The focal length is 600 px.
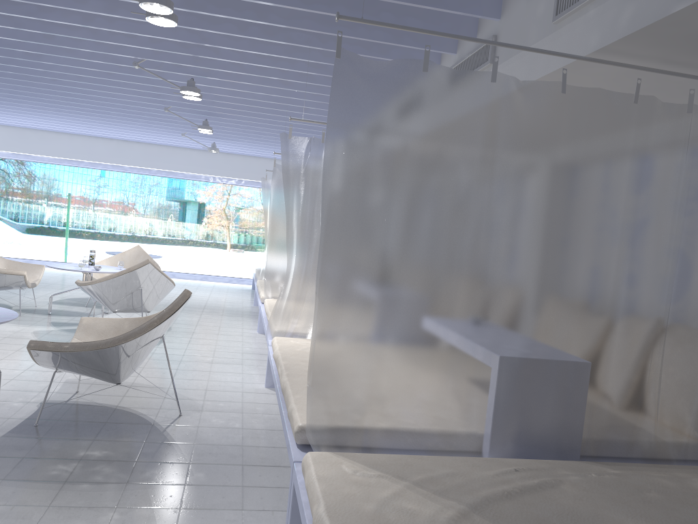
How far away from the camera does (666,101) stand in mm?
3010

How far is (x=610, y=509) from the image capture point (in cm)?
191

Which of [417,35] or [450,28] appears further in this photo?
[417,35]

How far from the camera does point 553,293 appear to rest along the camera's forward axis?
2437 mm

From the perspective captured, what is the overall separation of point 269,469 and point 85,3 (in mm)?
3183

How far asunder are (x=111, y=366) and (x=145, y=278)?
8.25 ft

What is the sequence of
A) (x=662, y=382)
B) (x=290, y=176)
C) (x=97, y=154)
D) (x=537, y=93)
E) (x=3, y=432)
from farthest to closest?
(x=97, y=154) → (x=290, y=176) → (x=3, y=432) → (x=662, y=382) → (x=537, y=93)

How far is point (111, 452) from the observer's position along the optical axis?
296 cm

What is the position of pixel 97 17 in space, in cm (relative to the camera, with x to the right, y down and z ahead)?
(-179, -174, 430)

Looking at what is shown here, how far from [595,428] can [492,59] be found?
204 cm

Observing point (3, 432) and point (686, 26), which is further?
point (3, 432)

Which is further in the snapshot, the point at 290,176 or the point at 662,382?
the point at 290,176

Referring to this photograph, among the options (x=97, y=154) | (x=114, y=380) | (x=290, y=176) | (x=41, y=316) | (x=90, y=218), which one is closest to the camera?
(x=114, y=380)

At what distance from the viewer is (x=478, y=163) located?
7.69 feet

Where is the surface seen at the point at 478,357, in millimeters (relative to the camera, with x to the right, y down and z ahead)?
(518, 382, 2426)

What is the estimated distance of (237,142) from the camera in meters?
9.97

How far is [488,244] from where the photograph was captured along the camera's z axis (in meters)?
2.39

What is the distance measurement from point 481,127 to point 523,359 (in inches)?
36.5

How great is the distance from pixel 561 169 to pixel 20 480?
259cm

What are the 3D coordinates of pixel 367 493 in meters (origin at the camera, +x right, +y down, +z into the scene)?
(0.05, 0.70, 1.84)

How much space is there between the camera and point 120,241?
1280 centimetres

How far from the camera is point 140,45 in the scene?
15.4ft

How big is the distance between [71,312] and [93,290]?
1349mm
